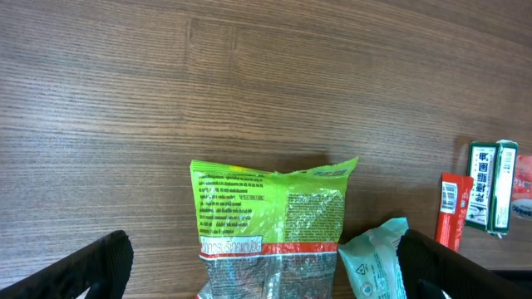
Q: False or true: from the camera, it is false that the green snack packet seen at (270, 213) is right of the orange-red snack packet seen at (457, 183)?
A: true
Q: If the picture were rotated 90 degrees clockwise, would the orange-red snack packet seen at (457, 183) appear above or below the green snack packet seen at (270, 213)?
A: below
